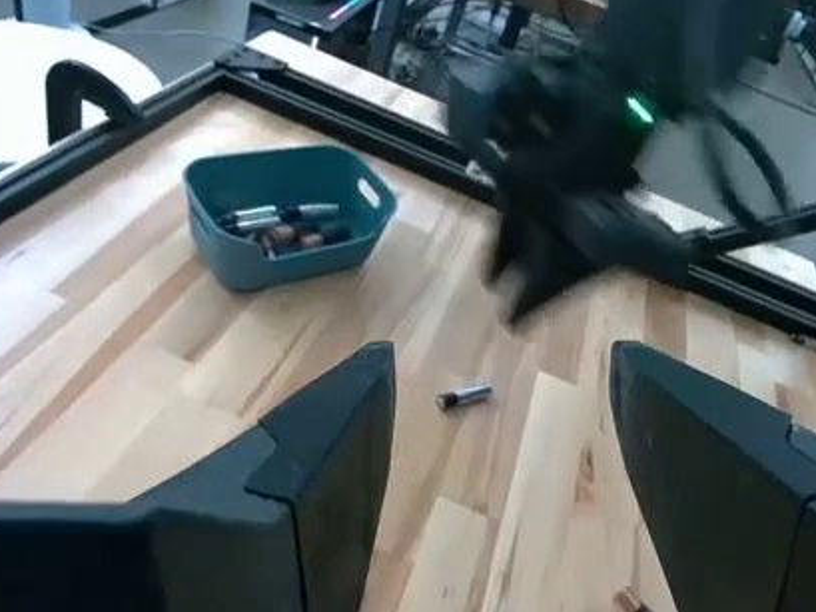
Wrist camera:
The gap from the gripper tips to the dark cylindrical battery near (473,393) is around 375 mm.
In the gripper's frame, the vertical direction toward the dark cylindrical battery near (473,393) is down.
